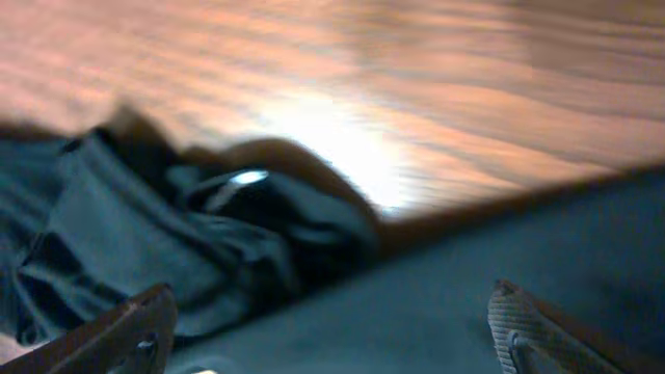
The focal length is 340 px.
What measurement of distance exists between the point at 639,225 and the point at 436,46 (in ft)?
0.483

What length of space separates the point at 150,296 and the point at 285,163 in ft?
0.427

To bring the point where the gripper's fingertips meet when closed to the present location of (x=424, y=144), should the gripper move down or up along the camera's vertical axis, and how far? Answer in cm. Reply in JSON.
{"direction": "up", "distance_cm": 5.8}

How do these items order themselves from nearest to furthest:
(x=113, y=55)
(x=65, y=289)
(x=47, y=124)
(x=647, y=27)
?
1. (x=647, y=27)
2. (x=113, y=55)
3. (x=47, y=124)
4. (x=65, y=289)

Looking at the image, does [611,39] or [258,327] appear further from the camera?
[258,327]

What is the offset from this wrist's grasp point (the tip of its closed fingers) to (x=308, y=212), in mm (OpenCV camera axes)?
(-13, -18, 115)

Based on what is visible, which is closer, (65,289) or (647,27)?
(647,27)

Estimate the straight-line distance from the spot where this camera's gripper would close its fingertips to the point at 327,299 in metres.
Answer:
0.134

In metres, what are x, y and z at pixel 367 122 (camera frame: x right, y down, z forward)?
(0.021, -0.035, 0.188)

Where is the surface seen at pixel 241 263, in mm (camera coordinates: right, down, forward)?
(-59, 52, 225)

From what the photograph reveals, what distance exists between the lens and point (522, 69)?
16.6cm

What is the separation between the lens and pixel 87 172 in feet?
0.726

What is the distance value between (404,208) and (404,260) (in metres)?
0.035

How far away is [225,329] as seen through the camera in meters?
0.235

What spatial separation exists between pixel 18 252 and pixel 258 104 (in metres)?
0.227

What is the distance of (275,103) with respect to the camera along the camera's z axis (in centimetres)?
19.3

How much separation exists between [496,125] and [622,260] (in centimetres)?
10.7

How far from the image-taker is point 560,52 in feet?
0.527

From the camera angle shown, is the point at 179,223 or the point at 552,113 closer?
the point at 552,113

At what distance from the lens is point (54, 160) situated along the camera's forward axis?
0.757 feet

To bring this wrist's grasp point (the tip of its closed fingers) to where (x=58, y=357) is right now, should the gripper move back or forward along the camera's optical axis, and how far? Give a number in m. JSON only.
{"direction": "back", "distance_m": 0.037}

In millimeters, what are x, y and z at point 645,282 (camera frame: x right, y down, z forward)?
(178, 54, 188)

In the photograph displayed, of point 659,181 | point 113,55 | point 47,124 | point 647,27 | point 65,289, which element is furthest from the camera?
point 65,289

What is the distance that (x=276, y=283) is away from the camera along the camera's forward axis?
0.225m

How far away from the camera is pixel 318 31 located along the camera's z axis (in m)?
0.175

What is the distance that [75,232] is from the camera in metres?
0.238
